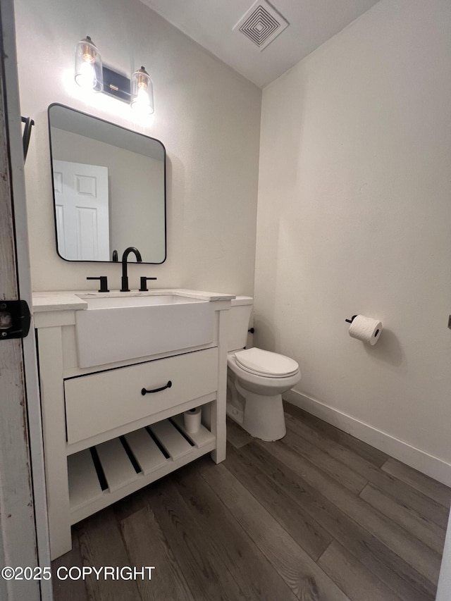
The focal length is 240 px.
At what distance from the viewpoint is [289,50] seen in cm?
155

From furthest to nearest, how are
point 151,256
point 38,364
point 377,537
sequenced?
point 151,256 → point 377,537 → point 38,364

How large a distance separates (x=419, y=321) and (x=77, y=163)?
6.30 feet

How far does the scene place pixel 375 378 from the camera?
54.5 inches

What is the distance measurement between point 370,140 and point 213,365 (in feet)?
4.98

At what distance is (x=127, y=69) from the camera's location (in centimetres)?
129

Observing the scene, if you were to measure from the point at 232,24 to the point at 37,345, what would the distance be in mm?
1993

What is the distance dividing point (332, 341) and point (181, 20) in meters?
2.16

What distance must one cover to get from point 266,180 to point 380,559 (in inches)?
86.4

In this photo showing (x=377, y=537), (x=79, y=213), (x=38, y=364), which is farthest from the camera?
(x=79, y=213)

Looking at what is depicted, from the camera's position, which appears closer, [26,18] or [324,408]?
[26,18]

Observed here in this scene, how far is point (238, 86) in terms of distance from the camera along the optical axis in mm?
1752

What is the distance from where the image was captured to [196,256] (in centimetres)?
166

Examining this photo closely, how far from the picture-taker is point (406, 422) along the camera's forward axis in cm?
128

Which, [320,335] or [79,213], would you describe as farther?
[320,335]

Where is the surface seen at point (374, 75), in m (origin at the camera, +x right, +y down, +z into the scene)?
(0.82, -1.24, 1.31)

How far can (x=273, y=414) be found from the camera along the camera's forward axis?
55.6 inches

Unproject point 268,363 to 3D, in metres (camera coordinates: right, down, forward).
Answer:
(0.26, 0.37, 1.40)

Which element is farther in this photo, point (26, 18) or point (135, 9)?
point (135, 9)

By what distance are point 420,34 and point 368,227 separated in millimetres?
906

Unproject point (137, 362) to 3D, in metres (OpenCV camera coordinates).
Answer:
(-0.34, 0.24, 0.92)

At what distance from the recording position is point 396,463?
129cm

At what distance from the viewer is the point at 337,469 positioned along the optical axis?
1.22 meters
